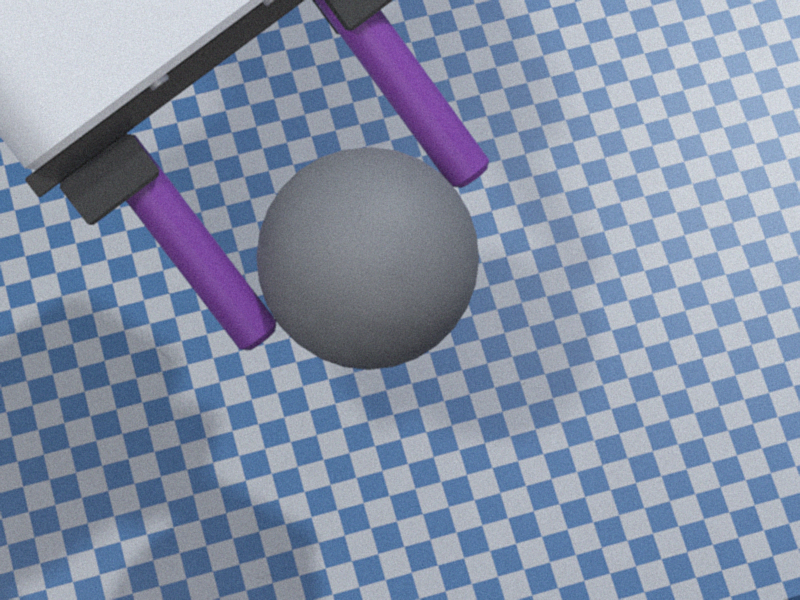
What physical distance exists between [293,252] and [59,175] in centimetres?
6.0

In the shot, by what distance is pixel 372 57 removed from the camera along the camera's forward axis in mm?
483

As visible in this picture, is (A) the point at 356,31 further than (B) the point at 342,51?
No

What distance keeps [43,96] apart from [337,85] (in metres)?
0.203

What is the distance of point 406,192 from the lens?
0.471 m

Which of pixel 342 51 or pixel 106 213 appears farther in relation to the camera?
pixel 342 51

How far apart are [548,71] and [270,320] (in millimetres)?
196

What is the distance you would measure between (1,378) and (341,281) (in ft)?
0.584

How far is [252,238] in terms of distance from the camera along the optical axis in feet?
2.034

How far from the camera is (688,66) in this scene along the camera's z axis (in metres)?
0.644

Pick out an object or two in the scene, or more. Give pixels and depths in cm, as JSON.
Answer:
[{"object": "ball", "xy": [367, 258], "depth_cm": 46.4}]

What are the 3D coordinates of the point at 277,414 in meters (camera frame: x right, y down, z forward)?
(-0.038, 0.036, 0.599)

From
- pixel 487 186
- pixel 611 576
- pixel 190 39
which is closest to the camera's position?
pixel 190 39

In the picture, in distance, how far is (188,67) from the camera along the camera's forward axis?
1.560 feet

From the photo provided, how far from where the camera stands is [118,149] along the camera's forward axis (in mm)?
468

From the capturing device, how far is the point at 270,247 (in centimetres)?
47.7

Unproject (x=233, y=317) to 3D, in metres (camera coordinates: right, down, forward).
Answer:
(-0.042, 0.004, 0.481)

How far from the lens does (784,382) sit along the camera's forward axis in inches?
23.86
